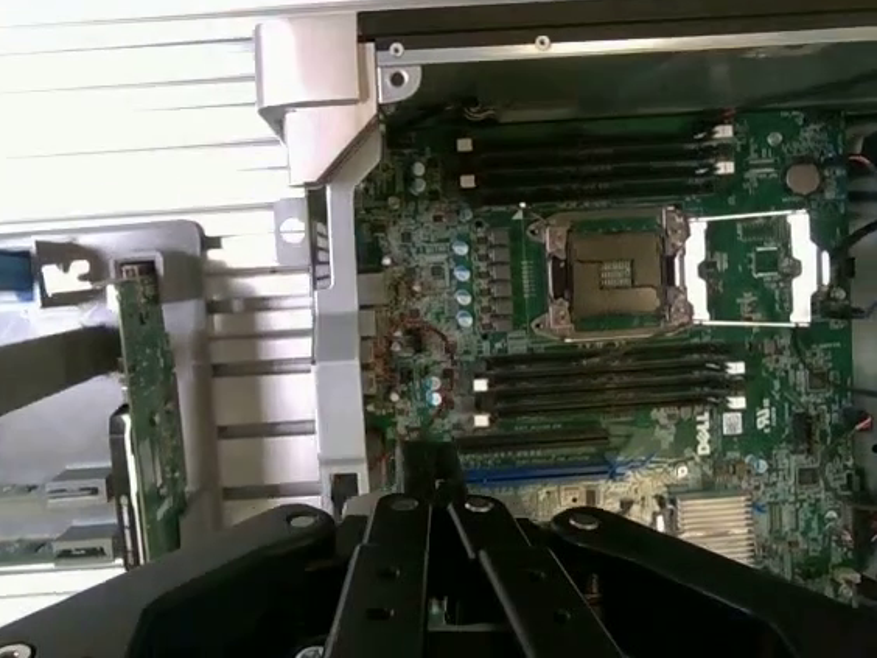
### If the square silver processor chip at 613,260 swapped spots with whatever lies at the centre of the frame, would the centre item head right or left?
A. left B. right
B

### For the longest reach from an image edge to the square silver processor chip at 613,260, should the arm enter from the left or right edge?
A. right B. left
B

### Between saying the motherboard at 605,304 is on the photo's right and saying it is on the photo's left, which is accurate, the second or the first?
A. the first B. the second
A

